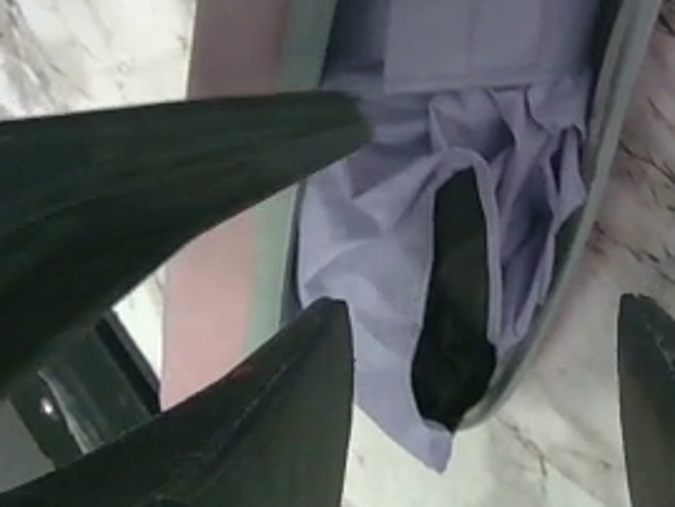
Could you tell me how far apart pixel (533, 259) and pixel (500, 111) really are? 1.4 inches
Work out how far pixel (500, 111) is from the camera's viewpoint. 6.8 inches
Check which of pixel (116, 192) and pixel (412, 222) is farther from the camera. pixel (412, 222)
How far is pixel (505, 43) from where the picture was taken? 6.5 inches
